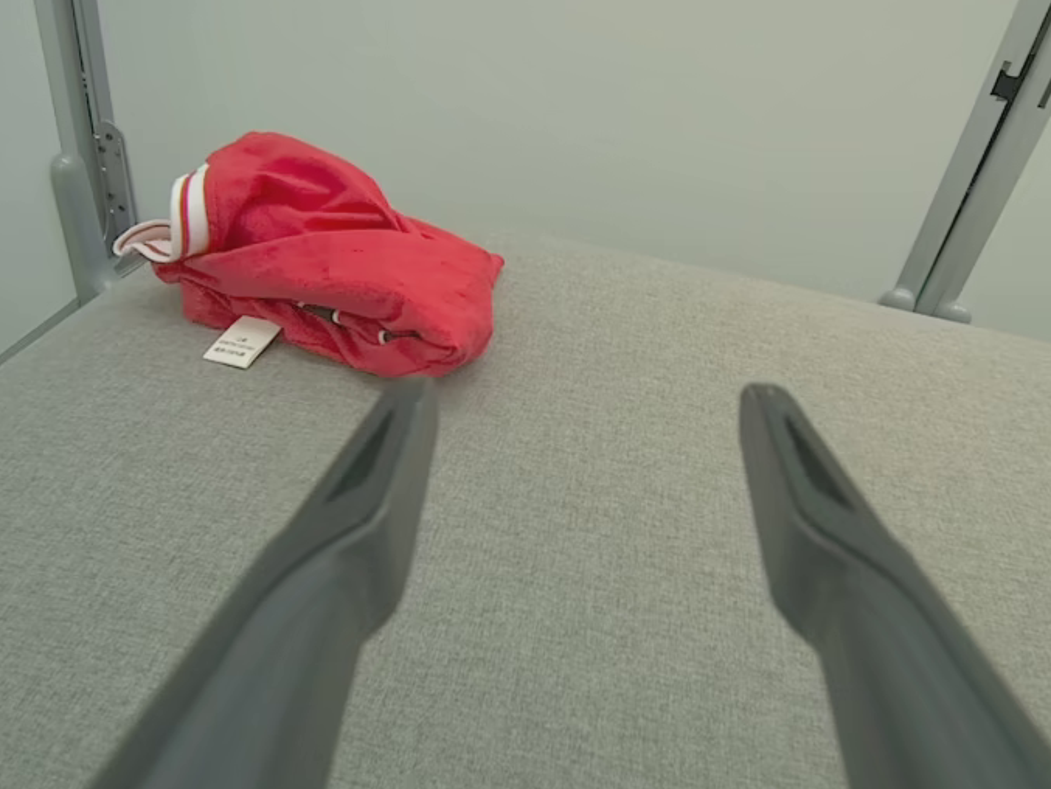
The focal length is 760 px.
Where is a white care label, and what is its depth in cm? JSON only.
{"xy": [236, 345], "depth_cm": 36.9}
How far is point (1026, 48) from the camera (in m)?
0.735
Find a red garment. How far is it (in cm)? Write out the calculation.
Location: (286, 247)
Edges: (284, 335), (355, 168)
Size in the image = √((355 − 284)² + (335 − 168)²) = 181 px
Actual size ≈ 9.0 cm
Depth = focal length × actual size / size in the image = 760 × 9.0 / 181 = 37.8 cm
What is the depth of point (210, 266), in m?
0.361
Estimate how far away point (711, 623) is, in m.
0.276
